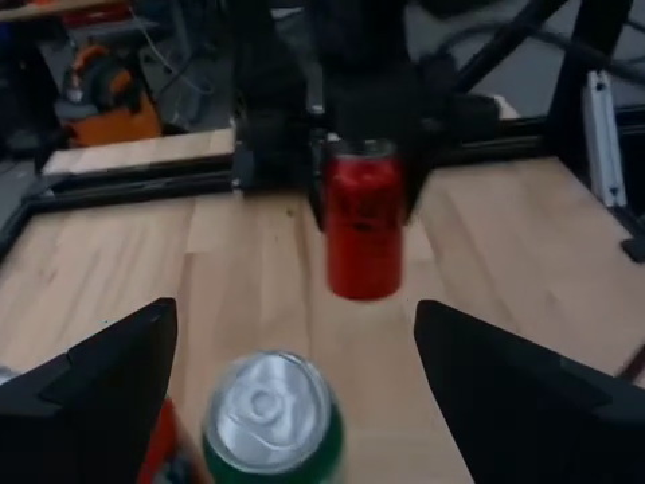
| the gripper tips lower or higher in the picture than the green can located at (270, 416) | Higher |
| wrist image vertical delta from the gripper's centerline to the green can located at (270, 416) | Down: 7 cm |
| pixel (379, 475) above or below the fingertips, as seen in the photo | Below |
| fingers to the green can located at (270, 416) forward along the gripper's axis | 5 cm |
